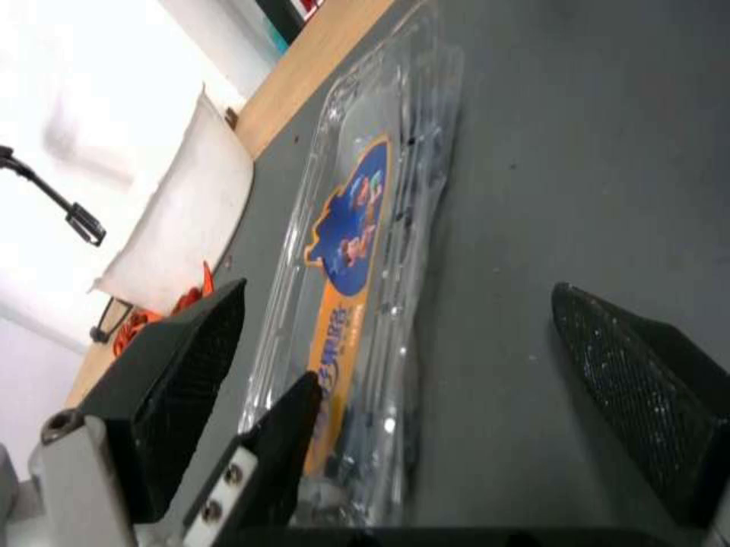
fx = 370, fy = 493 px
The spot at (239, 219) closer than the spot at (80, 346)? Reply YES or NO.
YES
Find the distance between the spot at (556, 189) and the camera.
154 millimeters
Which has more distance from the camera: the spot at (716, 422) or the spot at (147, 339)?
the spot at (147, 339)
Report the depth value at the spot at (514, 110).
191 millimeters
